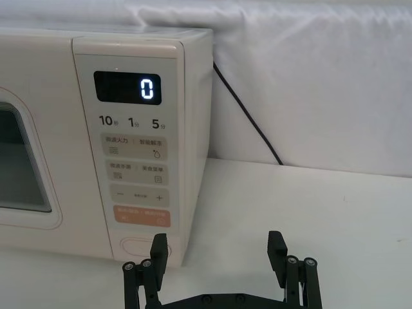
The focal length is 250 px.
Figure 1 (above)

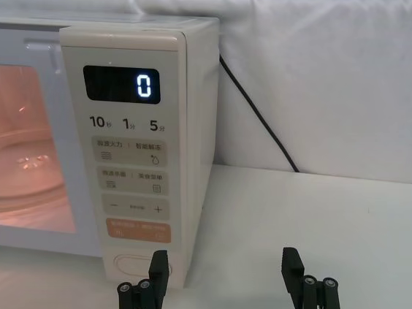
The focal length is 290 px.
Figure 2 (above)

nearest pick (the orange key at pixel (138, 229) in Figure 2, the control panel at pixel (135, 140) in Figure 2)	the control panel
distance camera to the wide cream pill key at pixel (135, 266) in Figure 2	27.8 cm
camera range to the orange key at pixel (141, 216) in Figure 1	25.6 cm
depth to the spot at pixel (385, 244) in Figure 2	37.4 cm
